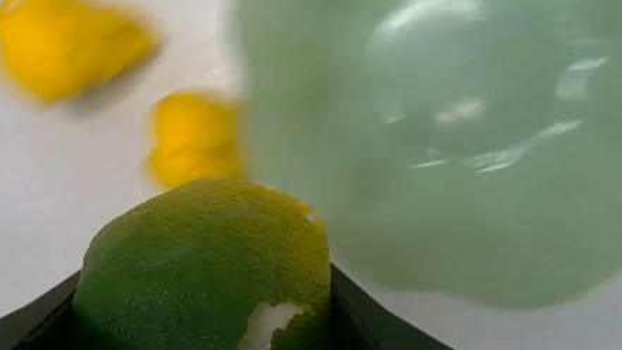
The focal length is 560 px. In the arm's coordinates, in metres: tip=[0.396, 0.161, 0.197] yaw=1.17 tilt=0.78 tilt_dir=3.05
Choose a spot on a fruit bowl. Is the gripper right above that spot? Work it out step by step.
Fruit bowl: at (465, 33)
Going straight down, the gripper lands at: (213, 272)
Error right in the image ≈ 0.075 m
Error up in the image ≈ 0.087 m
Image right, in the arm's axes = (cos(yaw), sin(yaw)) = (cos(1.17), sin(1.17)) = (0.390, 0.921)
Image up, in the arm's axes = (-sin(yaw), cos(yaw)) = (-0.921, 0.390)
Move = error right × image right + error up × image up = 0.075 × (0.390, 0.921) + 0.087 × (-0.921, 0.390) = (-0.051, 0.103) m
Goal = tip + move = (0.396, 0.161) + (-0.051, 0.103) = (0.345, 0.264) m
Distance to move = √((-0.051)² + 0.103²) = 0.115 m
Lined up (within 0.02 m)? 0.115 ≥ 0.02, so no
